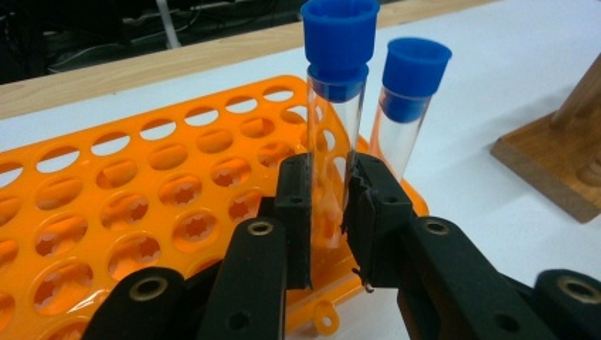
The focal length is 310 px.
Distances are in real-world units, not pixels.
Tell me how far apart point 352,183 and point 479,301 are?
44 mm

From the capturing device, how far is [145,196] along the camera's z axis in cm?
12.8

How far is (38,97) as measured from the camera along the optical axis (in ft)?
0.931

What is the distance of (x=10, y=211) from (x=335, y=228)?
0.434 ft

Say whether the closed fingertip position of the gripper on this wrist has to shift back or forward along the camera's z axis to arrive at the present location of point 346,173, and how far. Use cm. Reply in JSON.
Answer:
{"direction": "back", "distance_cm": 3.4}

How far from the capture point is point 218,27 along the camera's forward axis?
1.734m

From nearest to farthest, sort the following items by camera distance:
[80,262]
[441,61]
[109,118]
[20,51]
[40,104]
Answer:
[441,61] < [80,262] < [109,118] < [40,104] < [20,51]

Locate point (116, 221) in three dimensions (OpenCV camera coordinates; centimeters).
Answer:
(-7.3, 2.0, 12.2)

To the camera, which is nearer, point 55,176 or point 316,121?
point 316,121

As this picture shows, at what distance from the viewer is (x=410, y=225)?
0.240 ft

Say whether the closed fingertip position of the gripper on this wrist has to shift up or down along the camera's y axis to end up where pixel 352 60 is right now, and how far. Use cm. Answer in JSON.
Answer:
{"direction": "up", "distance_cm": 2.8}

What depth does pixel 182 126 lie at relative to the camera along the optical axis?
15.8cm

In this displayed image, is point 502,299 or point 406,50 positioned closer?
point 502,299

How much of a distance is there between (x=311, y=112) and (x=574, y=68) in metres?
0.358

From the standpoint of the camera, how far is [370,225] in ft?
0.253

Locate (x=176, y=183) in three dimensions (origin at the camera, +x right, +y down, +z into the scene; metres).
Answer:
(-0.054, 0.006, 0.134)

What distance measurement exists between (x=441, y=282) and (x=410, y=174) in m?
0.154

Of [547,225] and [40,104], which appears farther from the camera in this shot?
[40,104]

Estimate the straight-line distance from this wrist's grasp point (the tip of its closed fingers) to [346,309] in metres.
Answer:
0.067

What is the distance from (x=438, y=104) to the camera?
25.4cm

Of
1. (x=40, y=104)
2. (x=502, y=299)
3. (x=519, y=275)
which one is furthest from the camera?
(x=40, y=104)

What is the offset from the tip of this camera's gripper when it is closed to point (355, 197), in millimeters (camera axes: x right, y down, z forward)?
(6, 0, -26)

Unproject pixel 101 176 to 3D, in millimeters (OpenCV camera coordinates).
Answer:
(-89, 3, 137)

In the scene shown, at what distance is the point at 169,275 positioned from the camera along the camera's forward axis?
0.063 m

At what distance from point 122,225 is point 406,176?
16.1cm

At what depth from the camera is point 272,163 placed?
0.144m
